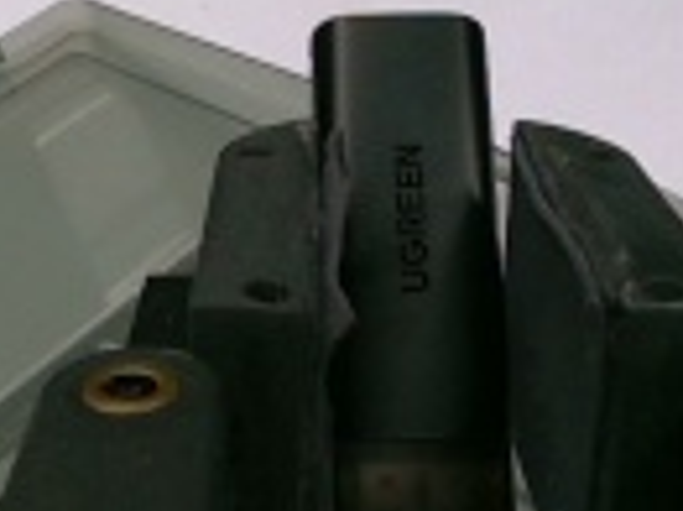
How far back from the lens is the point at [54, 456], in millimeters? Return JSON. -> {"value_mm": 66}
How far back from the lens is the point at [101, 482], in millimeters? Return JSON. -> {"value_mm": 64}
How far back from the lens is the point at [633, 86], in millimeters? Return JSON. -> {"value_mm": 341}
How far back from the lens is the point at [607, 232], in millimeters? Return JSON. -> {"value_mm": 87}
